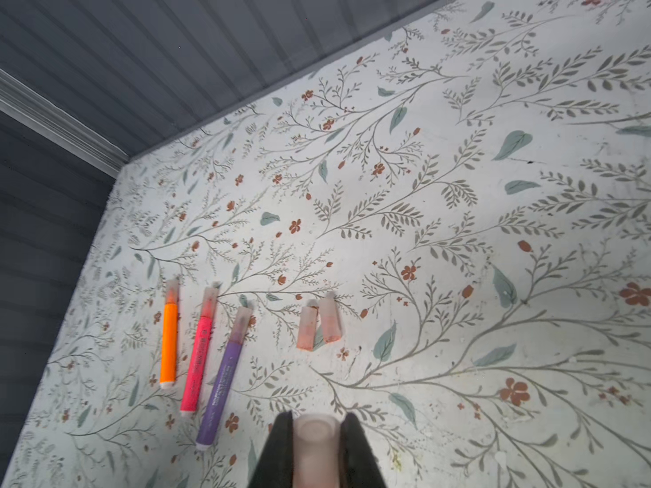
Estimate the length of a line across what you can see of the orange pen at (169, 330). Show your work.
Actual span ≈ 13.1 cm
Endpoints: (167, 388), (171, 279)
Span in the image = √((171 − 167)² + (388 − 279)²) = 109 px
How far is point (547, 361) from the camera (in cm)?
19.0
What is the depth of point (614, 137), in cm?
21.4
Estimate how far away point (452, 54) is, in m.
0.314
